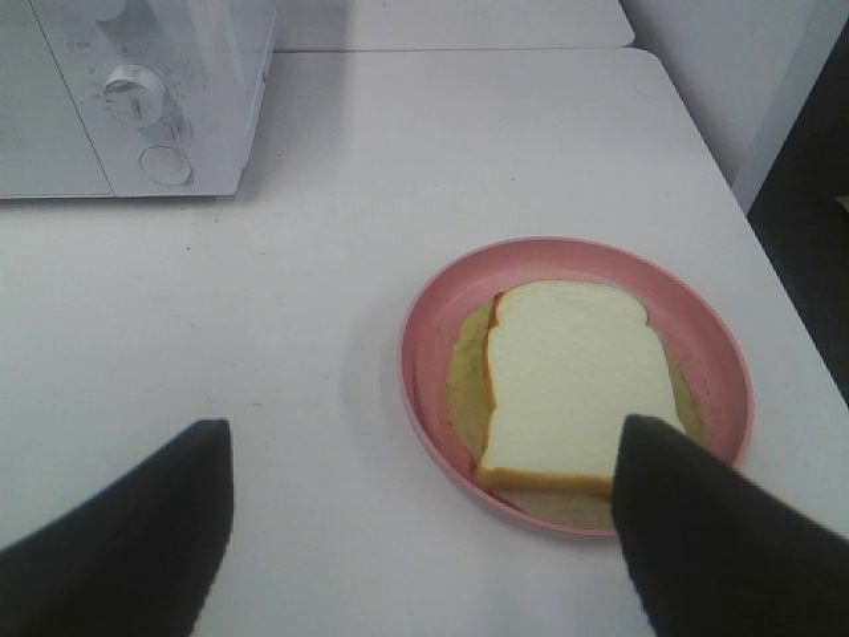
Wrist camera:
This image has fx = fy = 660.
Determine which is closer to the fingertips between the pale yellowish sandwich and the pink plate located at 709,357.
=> pale yellowish sandwich
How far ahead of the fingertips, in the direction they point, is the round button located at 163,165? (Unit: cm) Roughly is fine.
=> 40
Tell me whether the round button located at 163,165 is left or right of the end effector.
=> left
